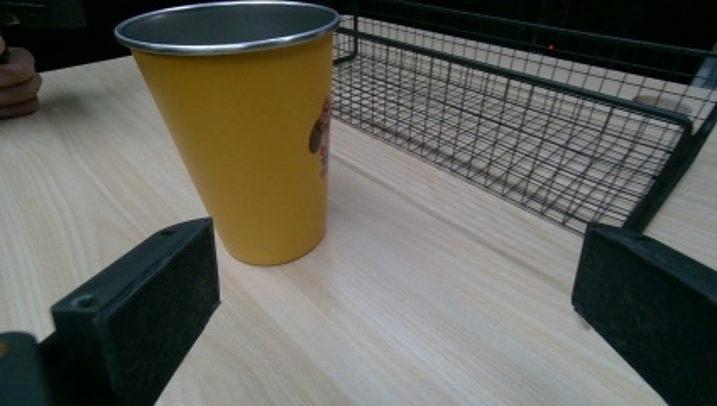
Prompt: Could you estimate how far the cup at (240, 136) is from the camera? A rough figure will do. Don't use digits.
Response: fourteen centimetres

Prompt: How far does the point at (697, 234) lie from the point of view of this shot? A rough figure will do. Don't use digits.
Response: twenty-one centimetres

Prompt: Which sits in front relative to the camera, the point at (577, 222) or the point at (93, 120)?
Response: the point at (577, 222)

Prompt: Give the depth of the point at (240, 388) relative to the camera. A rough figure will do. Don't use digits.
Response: fourteen centimetres

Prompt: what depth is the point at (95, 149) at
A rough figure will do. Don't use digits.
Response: twenty-nine centimetres

